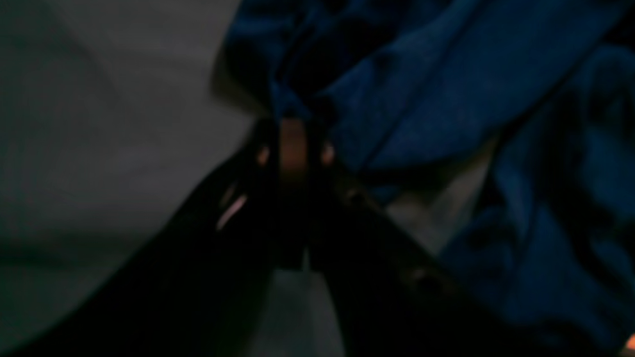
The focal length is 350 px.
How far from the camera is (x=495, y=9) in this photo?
15.7 cm

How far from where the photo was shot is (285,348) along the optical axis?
132mm

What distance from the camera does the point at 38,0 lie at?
0.108m

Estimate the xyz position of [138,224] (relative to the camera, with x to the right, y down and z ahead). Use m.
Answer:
(-0.062, 0.016, 0.116)

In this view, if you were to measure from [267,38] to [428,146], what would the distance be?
2.94 inches

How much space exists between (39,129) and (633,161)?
0.829ft

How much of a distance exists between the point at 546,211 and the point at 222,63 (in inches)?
6.15

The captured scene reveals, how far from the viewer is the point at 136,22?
118 millimetres

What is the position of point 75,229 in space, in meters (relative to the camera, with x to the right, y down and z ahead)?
(-0.080, 0.017, 0.109)

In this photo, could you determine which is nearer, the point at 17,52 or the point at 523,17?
the point at 17,52

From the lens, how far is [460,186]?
0.160m

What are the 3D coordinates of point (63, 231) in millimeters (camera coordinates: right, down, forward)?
(-84, 17, 107)

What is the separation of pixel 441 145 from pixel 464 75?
34 mm

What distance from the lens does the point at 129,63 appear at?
0.117 meters

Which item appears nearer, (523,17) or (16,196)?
(16,196)

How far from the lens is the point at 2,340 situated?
0.100 meters

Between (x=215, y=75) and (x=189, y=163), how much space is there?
0.112ft

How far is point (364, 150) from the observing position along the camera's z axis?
13.3 cm

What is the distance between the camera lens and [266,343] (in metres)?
0.130

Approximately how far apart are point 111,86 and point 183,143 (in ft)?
0.102

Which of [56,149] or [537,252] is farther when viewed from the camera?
[537,252]
